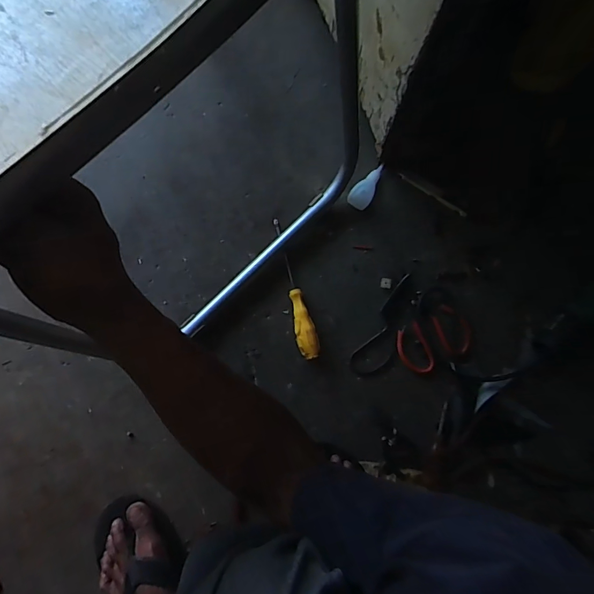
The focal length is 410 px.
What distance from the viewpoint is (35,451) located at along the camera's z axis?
59.2cm

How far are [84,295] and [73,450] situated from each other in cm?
43.3

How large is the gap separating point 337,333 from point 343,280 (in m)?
0.083

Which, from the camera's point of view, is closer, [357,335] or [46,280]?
[46,280]

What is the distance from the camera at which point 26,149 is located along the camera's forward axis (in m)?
0.210

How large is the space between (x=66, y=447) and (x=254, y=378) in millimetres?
292

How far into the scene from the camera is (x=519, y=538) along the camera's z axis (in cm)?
22.9

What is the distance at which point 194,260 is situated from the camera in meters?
0.630

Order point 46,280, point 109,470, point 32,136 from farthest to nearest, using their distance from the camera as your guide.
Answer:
point 109,470 > point 46,280 > point 32,136

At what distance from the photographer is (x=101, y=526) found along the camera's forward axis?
0.586 metres

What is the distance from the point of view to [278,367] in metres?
0.626

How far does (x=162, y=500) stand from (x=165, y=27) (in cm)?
60.5

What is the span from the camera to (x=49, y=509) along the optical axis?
0.586 meters

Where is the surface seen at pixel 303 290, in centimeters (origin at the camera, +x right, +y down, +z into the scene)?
(1.0, -1.0, 63.1)

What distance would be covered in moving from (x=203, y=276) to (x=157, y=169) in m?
0.186

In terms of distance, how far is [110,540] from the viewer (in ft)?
1.869

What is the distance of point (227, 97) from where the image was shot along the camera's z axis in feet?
2.151

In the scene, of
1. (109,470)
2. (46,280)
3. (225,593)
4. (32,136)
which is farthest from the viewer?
(109,470)

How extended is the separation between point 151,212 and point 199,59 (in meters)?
0.418

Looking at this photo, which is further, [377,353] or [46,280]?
[377,353]

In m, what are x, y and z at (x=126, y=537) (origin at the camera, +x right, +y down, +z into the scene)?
(-0.238, 0.337, 0.568)

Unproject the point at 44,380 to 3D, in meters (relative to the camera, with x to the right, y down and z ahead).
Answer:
(-0.376, 0.124, 0.604)
